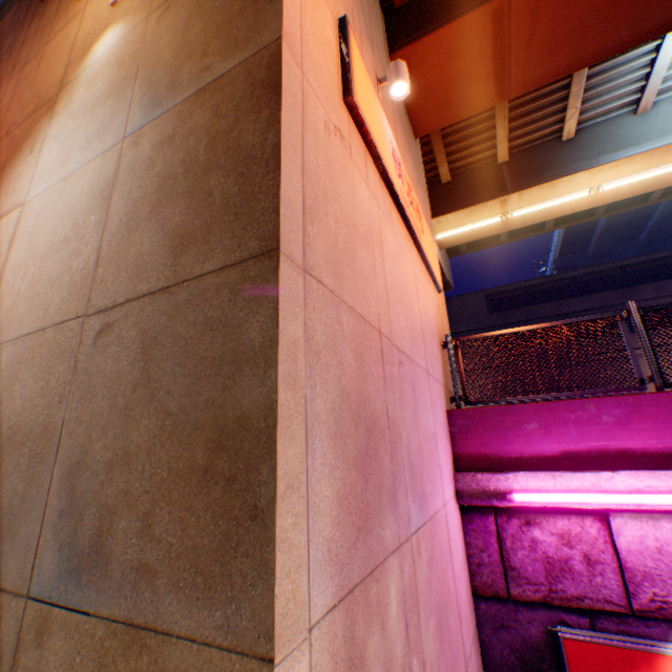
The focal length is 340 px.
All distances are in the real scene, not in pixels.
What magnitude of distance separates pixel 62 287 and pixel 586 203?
13752 mm

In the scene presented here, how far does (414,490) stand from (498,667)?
10.5 ft

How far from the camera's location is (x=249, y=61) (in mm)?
2127

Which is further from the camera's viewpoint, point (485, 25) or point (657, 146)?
point (657, 146)

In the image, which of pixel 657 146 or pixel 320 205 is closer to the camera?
pixel 320 205

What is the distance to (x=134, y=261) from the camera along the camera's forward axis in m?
2.09

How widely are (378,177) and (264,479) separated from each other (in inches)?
137

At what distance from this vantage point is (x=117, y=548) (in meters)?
1.50

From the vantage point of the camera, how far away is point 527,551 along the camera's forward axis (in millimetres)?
4145

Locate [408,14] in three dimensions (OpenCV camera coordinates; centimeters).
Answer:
(145, -639, 668)

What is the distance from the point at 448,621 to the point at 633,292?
2631 cm

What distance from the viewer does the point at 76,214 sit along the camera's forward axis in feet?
8.76

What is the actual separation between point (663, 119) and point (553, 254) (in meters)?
45.1

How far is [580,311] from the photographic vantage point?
22.5 meters

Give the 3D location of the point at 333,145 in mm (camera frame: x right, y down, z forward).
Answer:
(-20, -1432, 2525)

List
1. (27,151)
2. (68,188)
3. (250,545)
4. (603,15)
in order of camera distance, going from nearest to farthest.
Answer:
(250,545), (68,188), (27,151), (603,15)

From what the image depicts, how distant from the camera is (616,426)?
4137 millimetres

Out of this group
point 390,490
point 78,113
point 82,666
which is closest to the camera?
point 82,666

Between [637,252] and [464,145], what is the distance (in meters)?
47.1

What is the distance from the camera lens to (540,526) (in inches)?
164

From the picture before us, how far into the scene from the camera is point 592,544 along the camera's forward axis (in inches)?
154

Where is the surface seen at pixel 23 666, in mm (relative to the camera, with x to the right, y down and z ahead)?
(-1454, 1538, 1564)

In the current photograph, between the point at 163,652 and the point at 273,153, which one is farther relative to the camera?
the point at 273,153
